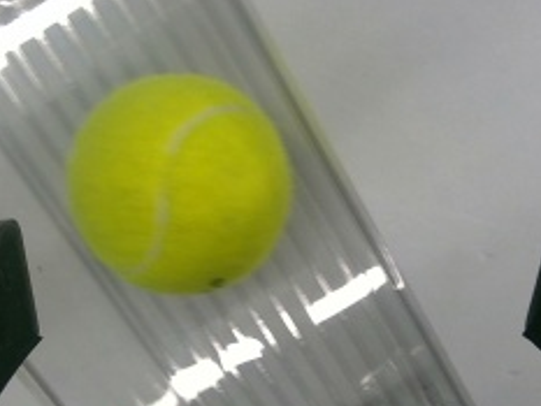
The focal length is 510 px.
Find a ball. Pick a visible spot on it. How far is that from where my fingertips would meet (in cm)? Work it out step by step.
Where the fingertips would meet: pixel (282, 247), depth ≈ 10.8 cm
Ball: pixel (179, 184), depth ≈ 14.0 cm
Forward = object depth − fingertip depth = 14.0 − 10.8 = 3.2 cm
Right of the fingertips ≈ -2.7 cm
Down from the fingertips ≈ -1.9 cm
Straight-line distance = √(forward² + right² + down²) = √(3.2² + (-2.7)² + (-1.9)²) = 4.6 cm
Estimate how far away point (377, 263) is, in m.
0.205
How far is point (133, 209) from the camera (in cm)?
14.4
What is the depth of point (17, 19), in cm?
17.8
